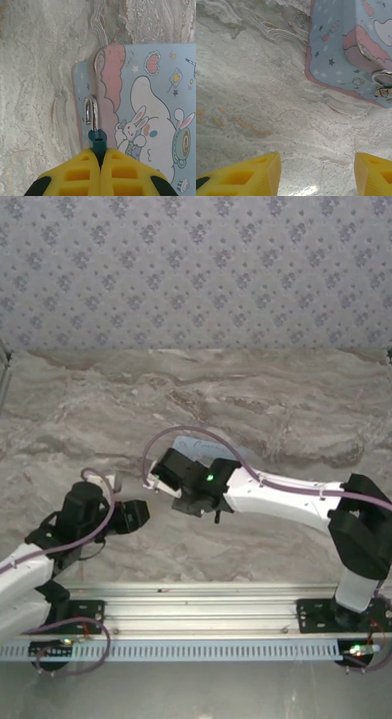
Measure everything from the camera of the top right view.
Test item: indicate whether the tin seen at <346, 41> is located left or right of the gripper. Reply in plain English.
For alignment with the tin seen at <346, 41>, the direction of travel is right.
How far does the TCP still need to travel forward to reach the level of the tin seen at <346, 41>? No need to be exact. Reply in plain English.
The along-axis distance from the fingertips to the tin seen at <346, 41> works out to 7 centimeters.
